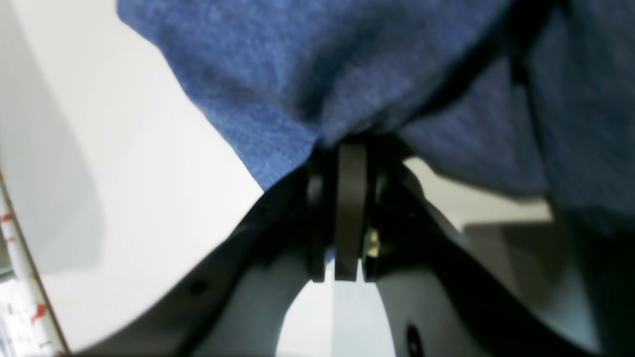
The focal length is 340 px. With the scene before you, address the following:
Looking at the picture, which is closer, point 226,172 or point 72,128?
point 226,172

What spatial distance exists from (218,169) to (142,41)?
0.253 feet

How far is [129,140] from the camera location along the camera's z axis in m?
0.19

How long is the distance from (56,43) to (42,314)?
237 millimetres

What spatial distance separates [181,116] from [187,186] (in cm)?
3.3

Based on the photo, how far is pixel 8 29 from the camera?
10.85 inches

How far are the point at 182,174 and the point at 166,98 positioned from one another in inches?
1.45

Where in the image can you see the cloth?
(317, 47)

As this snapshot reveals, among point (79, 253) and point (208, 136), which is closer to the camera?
point (208, 136)

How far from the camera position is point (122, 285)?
0.22 meters

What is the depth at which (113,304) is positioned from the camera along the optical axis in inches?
9.29

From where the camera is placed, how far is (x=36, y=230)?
0.988 feet

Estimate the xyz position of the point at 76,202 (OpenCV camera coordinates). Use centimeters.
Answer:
(-16.4, 1.6, 24.5)

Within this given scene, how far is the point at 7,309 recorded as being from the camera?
1.210 ft

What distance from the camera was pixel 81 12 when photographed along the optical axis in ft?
0.66

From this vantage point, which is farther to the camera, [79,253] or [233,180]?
[79,253]

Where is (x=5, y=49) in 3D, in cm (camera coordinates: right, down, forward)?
(-24.8, -10.3, 28.8)

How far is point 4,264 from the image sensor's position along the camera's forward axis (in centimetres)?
30.7
